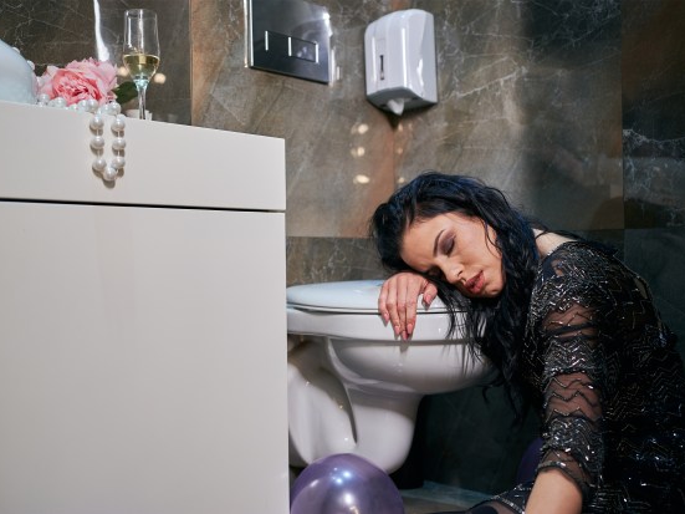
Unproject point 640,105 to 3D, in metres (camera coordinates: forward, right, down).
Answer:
(1.62, 0.68, -0.35)

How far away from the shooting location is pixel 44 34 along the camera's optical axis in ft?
4.78

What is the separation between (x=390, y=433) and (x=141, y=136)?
0.76 m

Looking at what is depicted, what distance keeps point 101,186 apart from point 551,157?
118 cm

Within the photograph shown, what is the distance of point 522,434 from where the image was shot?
5.90 ft

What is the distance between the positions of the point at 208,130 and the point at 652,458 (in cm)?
82

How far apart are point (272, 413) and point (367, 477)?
22 centimetres

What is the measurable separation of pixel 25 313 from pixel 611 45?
1404 millimetres

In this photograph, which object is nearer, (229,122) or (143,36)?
(143,36)

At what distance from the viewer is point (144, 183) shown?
1005 millimetres

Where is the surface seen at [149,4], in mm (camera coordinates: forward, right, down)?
(1611, -434, -568)

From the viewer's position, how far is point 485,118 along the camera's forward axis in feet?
6.26

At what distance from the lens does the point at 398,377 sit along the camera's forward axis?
1.26m

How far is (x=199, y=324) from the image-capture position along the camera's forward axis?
106 cm

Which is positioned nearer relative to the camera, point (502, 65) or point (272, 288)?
point (272, 288)

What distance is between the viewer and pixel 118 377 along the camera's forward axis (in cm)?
98

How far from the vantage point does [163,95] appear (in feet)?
5.33

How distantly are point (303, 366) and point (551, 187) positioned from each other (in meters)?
0.76

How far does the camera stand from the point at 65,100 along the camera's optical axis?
117cm

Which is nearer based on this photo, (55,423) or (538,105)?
(55,423)

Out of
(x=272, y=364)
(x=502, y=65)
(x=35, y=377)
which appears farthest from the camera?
(x=502, y=65)

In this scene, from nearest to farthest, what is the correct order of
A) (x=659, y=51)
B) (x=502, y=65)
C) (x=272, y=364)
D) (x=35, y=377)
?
(x=35, y=377)
(x=272, y=364)
(x=659, y=51)
(x=502, y=65)

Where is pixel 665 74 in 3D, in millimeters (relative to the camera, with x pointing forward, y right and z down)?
(1577, 718, -406)
